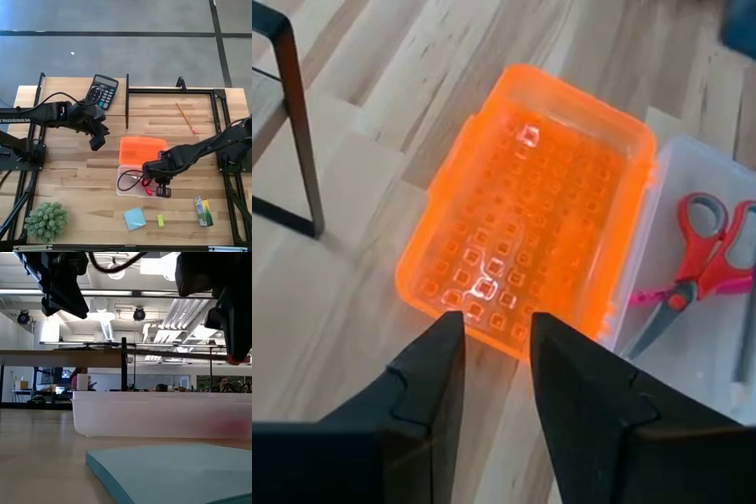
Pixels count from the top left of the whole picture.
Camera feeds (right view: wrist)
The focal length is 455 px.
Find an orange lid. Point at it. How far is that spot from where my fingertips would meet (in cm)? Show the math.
Where the fingertips would meet: at (505, 336), depth ≈ 11.0 cm
Orange lid: at (524, 210), depth ≈ 35.0 cm
Ahead = object depth − fingertip depth = 35.0 − 11.0 = 24.0 cm
Right of the fingertips ≈ 3.7 cm
Down from the fingertips ≈ -5.4 cm
Total distance = √(ahead² + right² + down²) = √(24.0² + 3.7² + (-5.4)²) = 24.9 cm
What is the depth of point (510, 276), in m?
0.328
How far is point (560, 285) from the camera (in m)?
0.333
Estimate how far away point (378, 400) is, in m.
0.064
